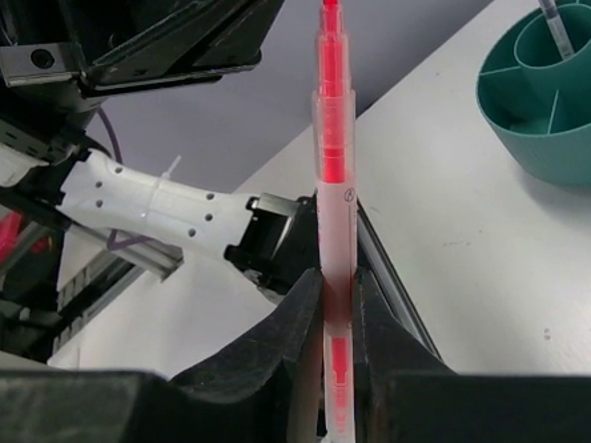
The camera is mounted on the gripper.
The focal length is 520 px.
Between the surface at (302, 61) and the surface at (281, 245), the lens is nearest to the surface at (281, 245).
From where the picture was taken, the surface at (473, 129) is about 53cm away.
In this image, the depth of the surface at (450, 322) is roughly 44cm.
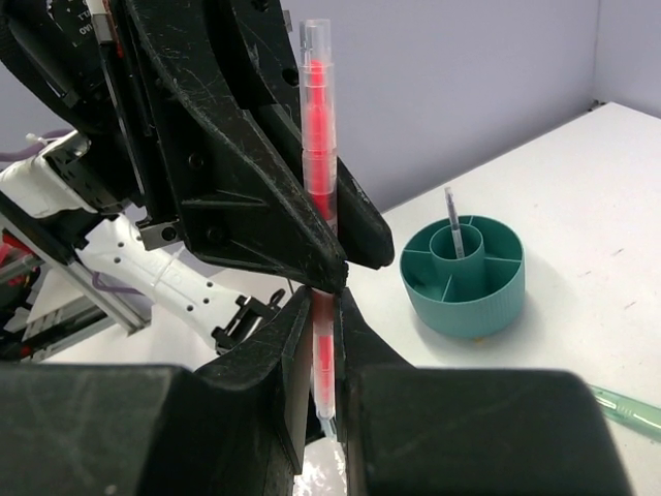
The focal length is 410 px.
Between the surface at (6, 316) and the surface at (531, 83), the lens is nearest to the surface at (531, 83).
From where the picture was taken, the surface at (543, 169) is about 70cm away.
In this image, the depth of the surface at (145, 353) is roughly 70cm.
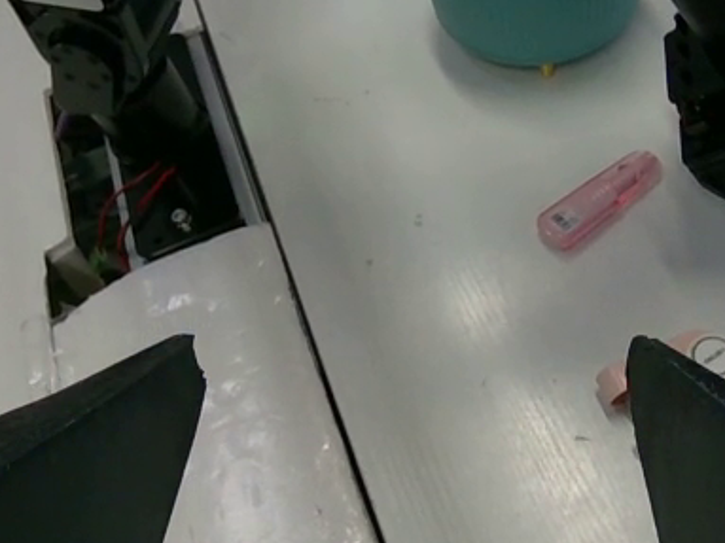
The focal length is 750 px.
Between the surface at (402, 316) and the surface at (703, 519), the lens is nearest to the surface at (703, 519).
From where the picture was taken, the surface at (116, 197) is about 52cm away.
In this image, the depth of the surface at (517, 373) is roughly 39cm.
